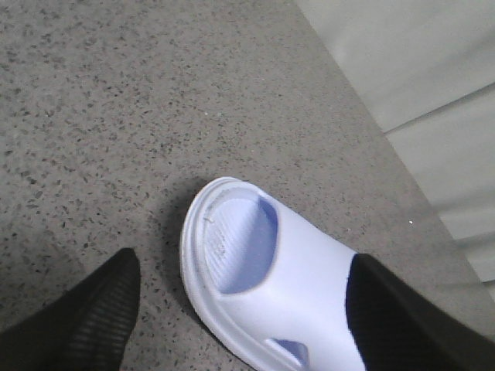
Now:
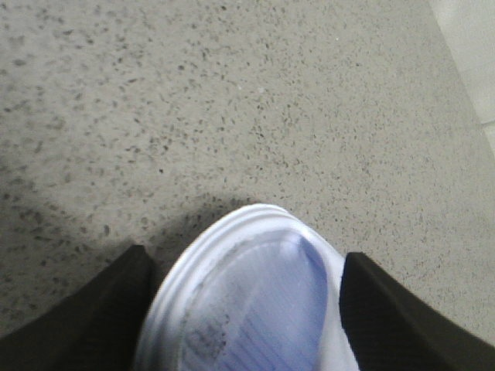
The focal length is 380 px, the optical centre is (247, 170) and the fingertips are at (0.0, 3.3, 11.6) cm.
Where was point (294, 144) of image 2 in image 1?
[245, 147]
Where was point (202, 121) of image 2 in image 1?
[187, 134]
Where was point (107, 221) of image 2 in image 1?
[147, 190]
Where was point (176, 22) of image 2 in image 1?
[163, 77]
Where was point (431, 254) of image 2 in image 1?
[355, 224]
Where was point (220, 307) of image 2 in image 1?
[218, 231]
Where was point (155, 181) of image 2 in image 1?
[168, 168]
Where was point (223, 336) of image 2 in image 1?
[223, 246]
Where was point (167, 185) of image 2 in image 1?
[175, 171]
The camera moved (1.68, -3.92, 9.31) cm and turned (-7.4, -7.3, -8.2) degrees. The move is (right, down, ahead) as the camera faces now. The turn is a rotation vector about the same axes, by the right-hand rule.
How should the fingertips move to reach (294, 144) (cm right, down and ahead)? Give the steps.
Same point in image 1: (245, 147)
Lens distortion: small
With the camera's turn undone = (245, 147) rotated by (7.4, 7.3, 8.2) degrees = (301, 100)
Disparity in y = 100 - 144 = -44 px
Pixels from centre = 100 - 170 = -70 px
Depth = (focal length × move down - pixels from centre × move ahead) / disparity = (380 × (-3.92) - (-70) × 9.31) / (-44) = (-1489.6 - (-651.7)) / (-44) = -837.9 / (-44) = 19.0 cm
Right of the camera = (x - centre x) × depth / focal length = (294 - 247) × 19.0 / 380 = 2.4 cm
Down from the camera = (y - centre y) × depth / focal length = (144 - 170) × 19.0 / 380 = -1.3 cm
Offset = (right, down, depth) - fingertips = (2.4, -1.3, 19.0) - (0.0, 3.3, 11.6) = (2.4, -4.6, 7.4) cm
If I closed now, would that point be between the fingertips? no
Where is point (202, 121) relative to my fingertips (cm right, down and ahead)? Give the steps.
Same point in image 1: (187, 134)
Lens distortion: small
With the camera's turn undone = (187, 134) rotated by (7.4, 7.3, 8.2) degrees = (244, 79)
Disparity in x = 244 - 202 = 42 px
Pixels from centre = 244 - 247 = -3 px
Depth = (focal length × move right - pixels from centre × move ahead) / disparity = (380 × 1.68 - (-3) × 9.31) / 42 = (638.4 - (-27.93)) / 42 = 666.33 / 42 = 15.9 cm
Right of the camera = (x - centre x) × depth / focal length = (202 - 247) × 15.9 / 380 = -1.9 cm
Down from the camera = (y - centre y) × depth / focal length = (121 - 170) × 15.9 / 380 = -2.1 cm
Offset = (right, down, depth) - fingertips = (-1.9, -2.1, 15.9) - (0.0, 3.3, 11.6) = (-1.9, -5.4, 4.3) cm
If I closed now, would that point be between the fingertips? no
